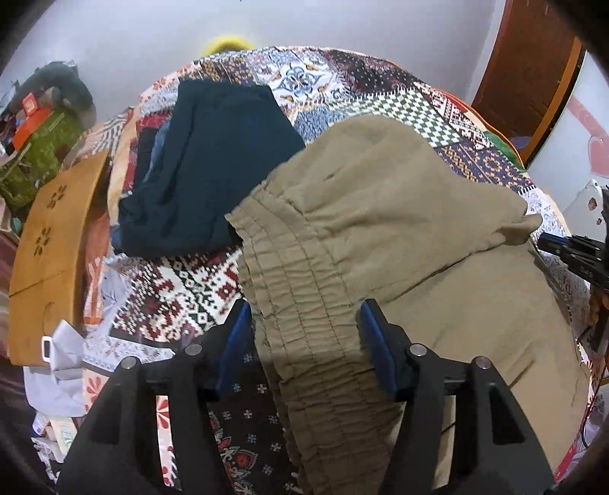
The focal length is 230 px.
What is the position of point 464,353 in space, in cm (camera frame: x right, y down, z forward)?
(9.0, 6.1, 9.9)

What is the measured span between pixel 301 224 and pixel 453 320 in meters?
0.123

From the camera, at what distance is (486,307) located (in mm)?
122

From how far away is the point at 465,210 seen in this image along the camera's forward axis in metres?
0.164

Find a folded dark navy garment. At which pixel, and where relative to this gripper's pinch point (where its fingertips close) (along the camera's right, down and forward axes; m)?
(213, 171), offset (-0.112, -0.125, 0.130)

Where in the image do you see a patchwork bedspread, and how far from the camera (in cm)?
(342, 88), 44.5 cm

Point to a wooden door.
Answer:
[533,68]

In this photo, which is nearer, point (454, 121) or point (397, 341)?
point (397, 341)

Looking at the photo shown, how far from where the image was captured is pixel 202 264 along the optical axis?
265 millimetres

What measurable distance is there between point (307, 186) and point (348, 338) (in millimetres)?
133

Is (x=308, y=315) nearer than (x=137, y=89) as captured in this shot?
Yes

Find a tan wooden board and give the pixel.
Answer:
(50,243)

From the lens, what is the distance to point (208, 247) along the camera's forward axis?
0.241 meters

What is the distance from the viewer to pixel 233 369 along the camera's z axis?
0.258 feet

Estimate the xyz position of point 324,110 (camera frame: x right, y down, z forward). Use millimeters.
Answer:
(33, -229, 350)

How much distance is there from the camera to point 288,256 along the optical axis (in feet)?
0.479

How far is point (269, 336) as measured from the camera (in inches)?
4.61

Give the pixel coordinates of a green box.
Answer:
(41, 149)

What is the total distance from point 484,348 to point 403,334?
0.072 meters

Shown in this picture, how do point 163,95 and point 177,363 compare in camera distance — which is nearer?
point 177,363

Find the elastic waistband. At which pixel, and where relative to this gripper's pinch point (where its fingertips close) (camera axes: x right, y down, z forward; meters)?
(304,304), offset (0.000, -0.002, -0.005)

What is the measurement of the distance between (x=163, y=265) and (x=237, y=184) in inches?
5.12

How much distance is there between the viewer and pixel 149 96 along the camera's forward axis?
0.392 m
